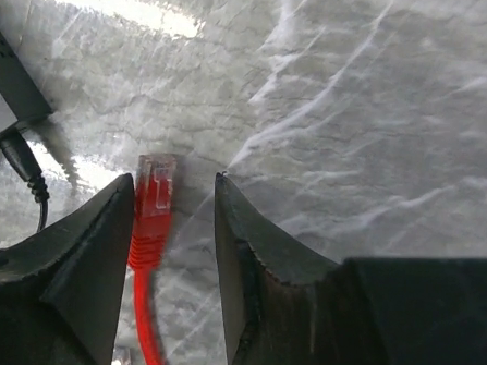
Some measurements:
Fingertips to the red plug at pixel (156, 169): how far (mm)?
approximately 9 mm
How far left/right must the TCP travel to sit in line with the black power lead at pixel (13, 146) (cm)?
left: 5.4 cm
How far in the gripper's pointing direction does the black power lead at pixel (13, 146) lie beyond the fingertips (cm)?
approximately 0.9 cm
